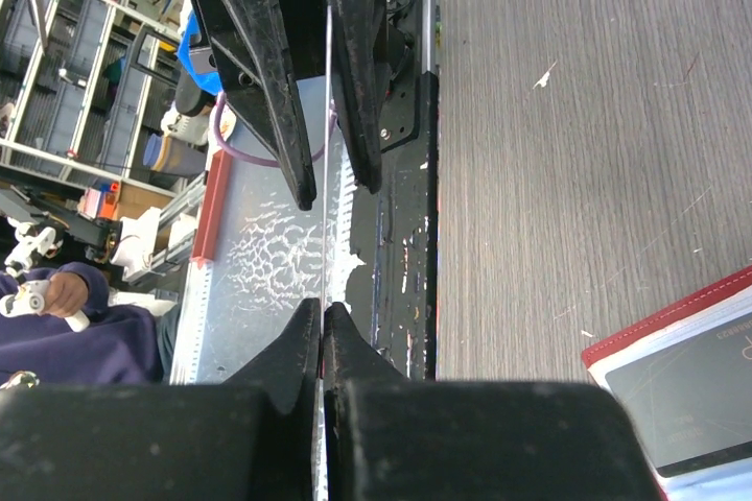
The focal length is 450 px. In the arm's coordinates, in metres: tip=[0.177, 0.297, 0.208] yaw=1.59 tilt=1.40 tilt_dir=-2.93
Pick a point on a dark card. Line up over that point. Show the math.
Dark card: at (696, 391)
Spot straight below the gripper: (581, 378)
Offset right in the image ≈ 0.057 m
Offset up in the image ≈ -0.016 m
Image right, in the arm's axes = (cos(yaw), sin(yaw)) = (cos(1.59), sin(1.59)) = (-0.019, 1.000)
Image up, in the arm's axes = (-sin(yaw), cos(yaw)) = (-1.000, -0.019)
Move = offset right × image right + offset up × image up = 0.057 × (-0.019, 1.000) + (-0.016) × (-1.000, -0.019) = (0.015, 0.057) m
Target = tip + move = (0.177, 0.297) + (0.015, 0.057) = (0.192, 0.354) m
Length of the move = √(0.015² + 0.057²) = 0.059 m
Lined up already (within 0.02 m)? 0.059 ≥ 0.02, so no
